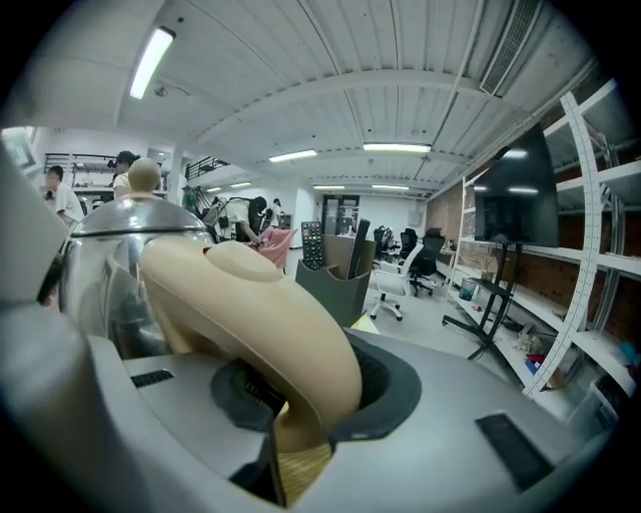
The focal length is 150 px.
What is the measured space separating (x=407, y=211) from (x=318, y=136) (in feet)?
12.03

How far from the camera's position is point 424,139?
2213 millimetres

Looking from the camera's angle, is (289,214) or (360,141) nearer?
(360,141)

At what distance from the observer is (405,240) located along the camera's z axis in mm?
3732

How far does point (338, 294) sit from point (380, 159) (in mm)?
4467

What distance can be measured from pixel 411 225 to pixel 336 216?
2595 mm

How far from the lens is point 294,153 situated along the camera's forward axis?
293.7 centimetres

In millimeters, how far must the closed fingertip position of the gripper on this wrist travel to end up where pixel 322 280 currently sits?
202

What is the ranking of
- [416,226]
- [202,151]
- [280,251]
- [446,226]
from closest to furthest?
1. [280,251]
2. [202,151]
3. [446,226]
4. [416,226]

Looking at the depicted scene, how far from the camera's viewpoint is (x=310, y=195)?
5.09 m

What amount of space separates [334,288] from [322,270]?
0.04m

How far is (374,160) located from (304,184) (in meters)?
2.37

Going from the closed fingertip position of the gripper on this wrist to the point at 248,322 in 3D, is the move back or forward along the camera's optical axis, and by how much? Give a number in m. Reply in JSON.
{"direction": "back", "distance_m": 0.048}

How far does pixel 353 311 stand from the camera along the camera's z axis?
0.859 ft

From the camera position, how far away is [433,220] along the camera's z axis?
4355mm

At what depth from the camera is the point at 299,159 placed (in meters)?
3.97

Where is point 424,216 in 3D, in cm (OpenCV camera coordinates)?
(363.7, -121.3, 448.1)

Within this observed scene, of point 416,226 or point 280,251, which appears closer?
point 280,251

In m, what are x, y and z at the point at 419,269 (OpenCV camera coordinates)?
(1.671, 0.276, 2.214)

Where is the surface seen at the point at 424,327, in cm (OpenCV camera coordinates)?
(116.4, 82.1, 135.6)

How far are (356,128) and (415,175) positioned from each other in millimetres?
2867

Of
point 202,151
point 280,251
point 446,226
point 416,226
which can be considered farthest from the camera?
point 416,226

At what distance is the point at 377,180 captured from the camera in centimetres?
470.8

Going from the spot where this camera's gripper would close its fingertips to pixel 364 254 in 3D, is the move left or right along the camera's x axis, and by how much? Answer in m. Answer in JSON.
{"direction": "right", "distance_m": 0.095}

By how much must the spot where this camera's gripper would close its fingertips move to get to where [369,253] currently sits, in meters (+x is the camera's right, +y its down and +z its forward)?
(0.107, -0.050, 0.178)

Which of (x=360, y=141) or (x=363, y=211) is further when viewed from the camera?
(x=363, y=211)

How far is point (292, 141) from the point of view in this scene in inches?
121.98
